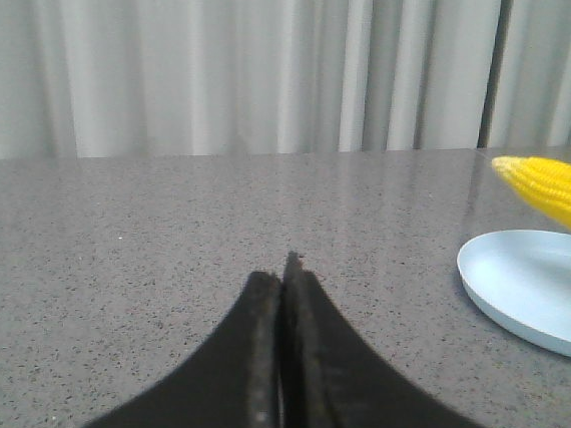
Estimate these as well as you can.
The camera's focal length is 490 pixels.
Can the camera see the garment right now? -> Nope
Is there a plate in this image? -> Yep
